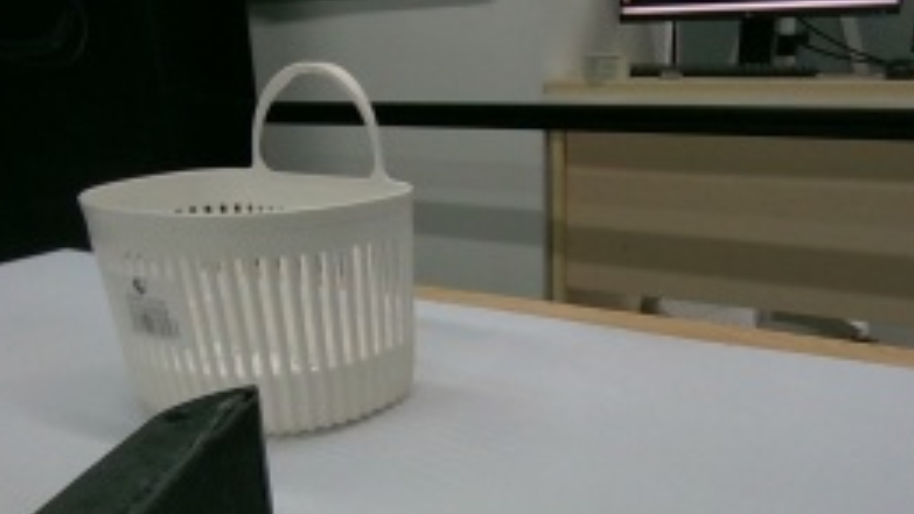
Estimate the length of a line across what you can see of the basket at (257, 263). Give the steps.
True span ≈ 14.0 cm
Opposite edges: (108, 303), (411, 217)
Span in the image = √((411 - 108)² + (303 - 217)²) = 315 px
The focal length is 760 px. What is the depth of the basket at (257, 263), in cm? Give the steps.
Depth = focal length · true span / span in the image = 760 · 14.0 / 315 = 33.8 cm
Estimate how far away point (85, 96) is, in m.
0.967
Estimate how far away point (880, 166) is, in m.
1.286
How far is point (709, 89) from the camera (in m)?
1.373
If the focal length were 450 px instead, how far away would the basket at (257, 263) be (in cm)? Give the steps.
Depth = focal length · true span / span in the image = 450 · 14.0 / 315 = 20.0 cm
